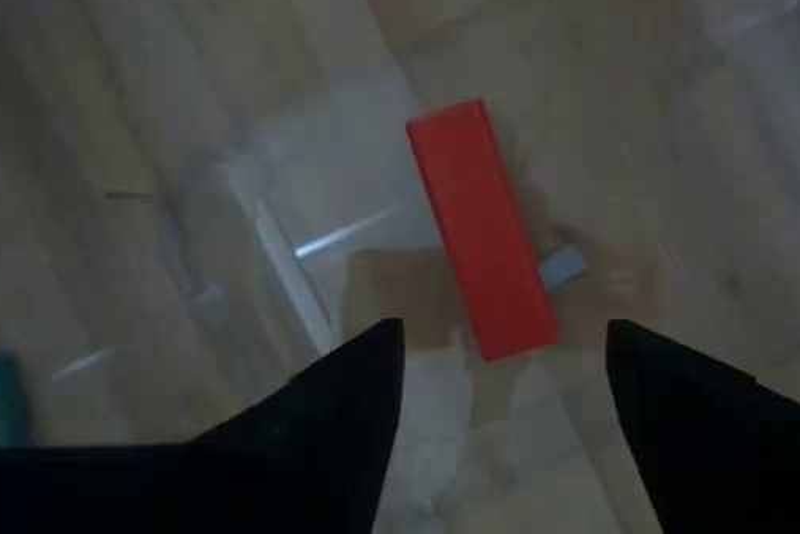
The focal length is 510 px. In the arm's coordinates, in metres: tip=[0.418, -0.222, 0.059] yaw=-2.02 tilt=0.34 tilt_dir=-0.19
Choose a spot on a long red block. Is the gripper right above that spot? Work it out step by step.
Long red block: pixel (485, 239)
Going straight down, the gripper lands at: (509, 311)
Offset right in the picture ~ -0.007 m
Offset up in the picture ~ 0.021 m
Picture right, in the arm's axes = (cos(yaw), sin(yaw)) = (cos(-2.02), sin(-2.02)) = (-0.434, -0.901)
Picture up, in the arm's axes = (-sin(yaw), cos(yaw)) = (0.901, -0.434)
Move = offset right * picture right + offset up * picture up = -0.007 * (-0.434, -0.901) + 0.021 * (0.901, -0.434) = (0.022, -0.003) m
Goal = tip + move = (0.418, -0.222) + (0.022, -0.003) = (0.440, -0.225) m
Length of the move = sqrt(0.022**2 + (-0.003)**2) = 0.022 m
Lined up (within 0.02 m)? 0.022 >= 0.02, so no
